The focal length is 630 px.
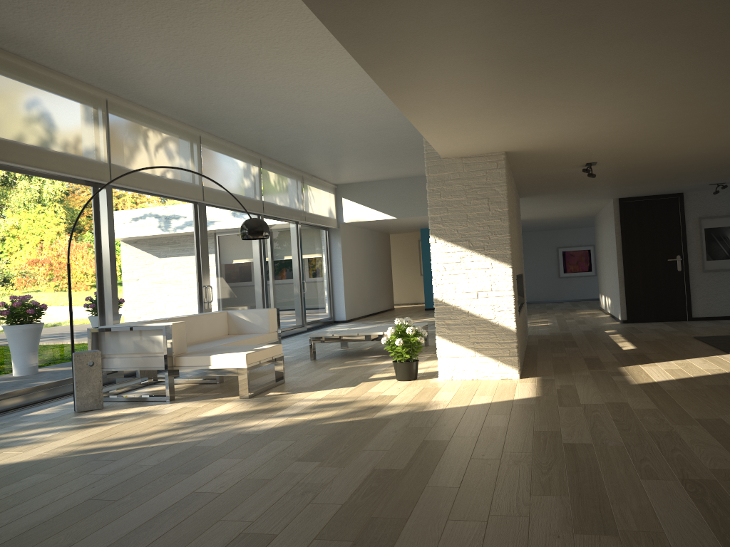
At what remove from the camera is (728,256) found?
371 inches

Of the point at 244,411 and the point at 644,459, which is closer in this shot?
the point at 644,459

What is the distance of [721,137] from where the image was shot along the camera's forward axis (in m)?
5.40

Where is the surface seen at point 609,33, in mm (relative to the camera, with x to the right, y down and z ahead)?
(1086, -1031, 2812)

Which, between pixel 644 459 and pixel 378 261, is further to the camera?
pixel 378 261

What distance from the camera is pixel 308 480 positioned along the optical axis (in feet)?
9.74

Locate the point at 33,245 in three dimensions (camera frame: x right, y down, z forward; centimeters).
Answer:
(-301, -18, 573)

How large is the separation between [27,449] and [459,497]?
2.82 metres

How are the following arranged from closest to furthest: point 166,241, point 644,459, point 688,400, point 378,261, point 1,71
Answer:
point 644,459 → point 688,400 → point 1,71 → point 166,241 → point 378,261

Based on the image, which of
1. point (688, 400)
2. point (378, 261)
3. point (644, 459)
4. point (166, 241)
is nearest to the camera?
point (644, 459)

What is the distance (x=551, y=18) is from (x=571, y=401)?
272cm

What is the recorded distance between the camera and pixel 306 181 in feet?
40.2

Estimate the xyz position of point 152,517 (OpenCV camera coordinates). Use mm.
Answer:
(-877, 1040, 2605)

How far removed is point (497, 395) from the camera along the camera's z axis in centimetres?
473

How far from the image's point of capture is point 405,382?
5585 millimetres

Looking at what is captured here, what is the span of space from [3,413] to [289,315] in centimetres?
640

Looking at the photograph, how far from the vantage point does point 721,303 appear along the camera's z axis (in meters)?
9.46

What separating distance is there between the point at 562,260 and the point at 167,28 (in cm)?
1385

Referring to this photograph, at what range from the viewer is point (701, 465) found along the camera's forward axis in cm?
285

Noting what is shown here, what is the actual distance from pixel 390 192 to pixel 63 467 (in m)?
10.7

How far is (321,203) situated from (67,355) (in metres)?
7.49

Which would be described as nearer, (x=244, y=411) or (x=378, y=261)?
(x=244, y=411)

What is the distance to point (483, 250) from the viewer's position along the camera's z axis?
5.46m
